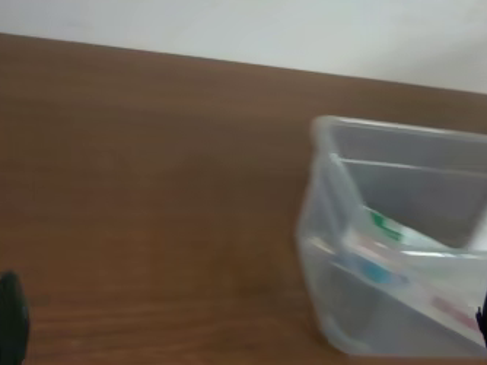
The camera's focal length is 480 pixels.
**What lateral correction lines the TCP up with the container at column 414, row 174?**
121 millimetres to the right

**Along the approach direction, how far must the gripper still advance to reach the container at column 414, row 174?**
Roughly 244 millimetres

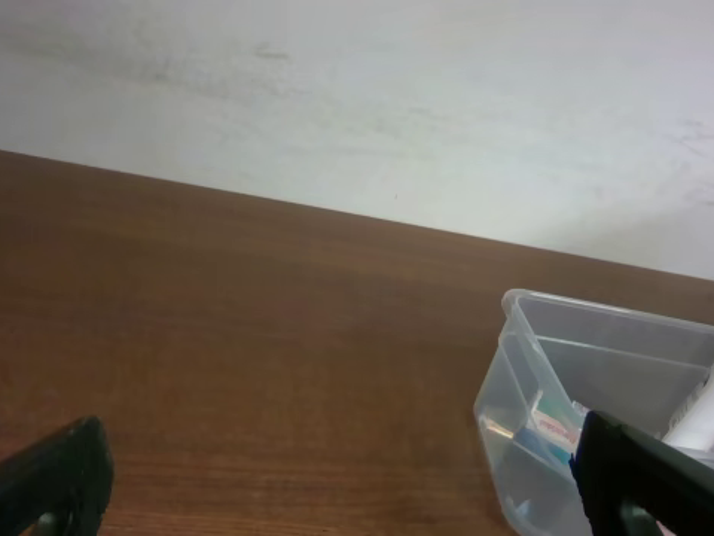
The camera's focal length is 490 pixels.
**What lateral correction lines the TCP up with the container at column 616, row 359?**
197 millimetres to the right

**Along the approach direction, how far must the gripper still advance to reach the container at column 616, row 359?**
Roughly 218 millimetres

